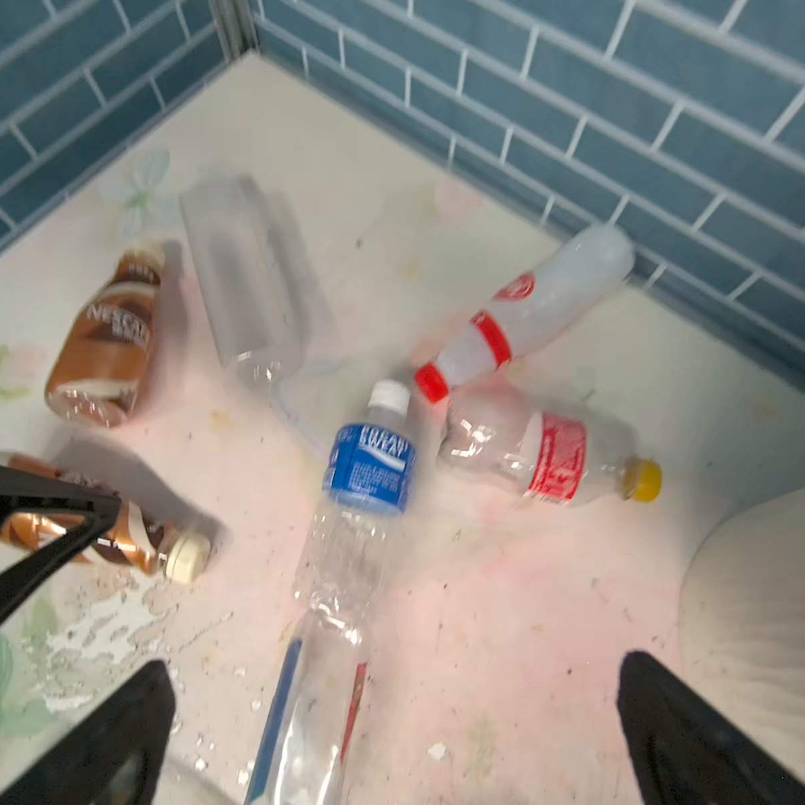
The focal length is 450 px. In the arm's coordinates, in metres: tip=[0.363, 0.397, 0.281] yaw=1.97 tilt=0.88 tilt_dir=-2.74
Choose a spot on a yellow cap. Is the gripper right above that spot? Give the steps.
Yellow cap: pixel (641, 471)
Spot straight below the gripper: (385, 642)
Error right in the picture ≈ 0.190 m
Error up in the picture ≈ 0.112 m
Picture right, in the arm's axes = (cos(yaw), sin(yaw)) = (cos(1.97), sin(1.97)) = (-0.389, 0.921)
Picture up, in the arm's axes = (-sin(yaw), cos(yaw)) = (-0.921, -0.389)
Move = error right × picture right + error up × picture up = 0.190 × (-0.389, 0.921) + 0.112 × (-0.921, -0.389) = (-0.177, 0.131) m
Goal = tip + move = (0.363, 0.397) + (-0.177, 0.131) = (0.186, 0.528) m
Length of the move = √((-0.177)² + 0.131²) = 0.220 m
Lined up (within 0.02 m)? 0.220 ≥ 0.02, so no
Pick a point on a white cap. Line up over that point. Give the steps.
White cap: pixel (189, 555)
Spot straight below the gripper: (385, 642)
Error right in the picture ≈ -0.143 m
Error up in the picture ≈ 0.053 m
Picture right, in the arm's axes = (cos(yaw), sin(yaw)) = (cos(1.97), sin(1.97)) = (-0.389, 0.921)
Picture up, in the arm's axes = (-sin(yaw), cos(yaw)) = (-0.921, -0.389)
Move = error right × picture right + error up × picture up = -0.143 × (-0.389, 0.921) + 0.053 × (-0.921, -0.389) = (0.007, -0.152) m
Goal = tip + move = (0.363, 0.397) + (0.007, -0.152) = (0.370, 0.245) m
Length of the move = √(0.007² + (-0.152)²) = 0.152 m
Lined up before the move (within 0.02 m)? 0.152 ≥ 0.02, so no
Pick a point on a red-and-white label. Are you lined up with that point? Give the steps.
Red-and-white label: pixel (561, 462)
Spot straight below the gripper: (385, 642)
Error right in the picture ≈ 0.124 m
Error up in the picture ≈ 0.112 m
Picture right, in the arm's axes = (cos(yaw), sin(yaw)) = (cos(1.97), sin(1.97)) = (-0.389, 0.921)
Picture up, in the arm's axes = (-sin(yaw), cos(yaw)) = (-0.921, -0.389)
Move = error right × picture right + error up × picture up = 0.124 × (-0.389, 0.921) + 0.112 × (-0.921, -0.389) = (-0.151, 0.071) m
Goal = tip + move = (0.363, 0.397) + (-0.151, 0.071) = (0.212, 0.468) m
Length of the move = √((-0.151)² + 0.071²) = 0.167 m
Lined up (within 0.02 m)? 0.167 ≥ 0.02, so no
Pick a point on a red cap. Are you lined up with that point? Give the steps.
Red cap: pixel (431, 381)
Spot straight below the gripper: (385, 642)
Error right in the picture ≈ 0.036 m
Error up in the picture ≈ 0.187 m
Picture right, in the arm's axes = (cos(yaw), sin(yaw)) = (cos(1.97), sin(1.97)) = (-0.389, 0.921)
Picture up, in the arm's axes = (-sin(yaw), cos(yaw)) = (-0.921, -0.389)
Move = error right × picture right + error up × picture up = 0.036 × (-0.389, 0.921) + 0.187 × (-0.921, -0.389) = (-0.186, -0.040) m
Goal = tip + move = (0.363, 0.397) + (-0.186, -0.040) = (0.177, 0.357) m
Length of the move = √((-0.186)² + (-0.040)²) = 0.190 m
Lined up (within 0.02 m)? 0.190 ≥ 0.02, so no
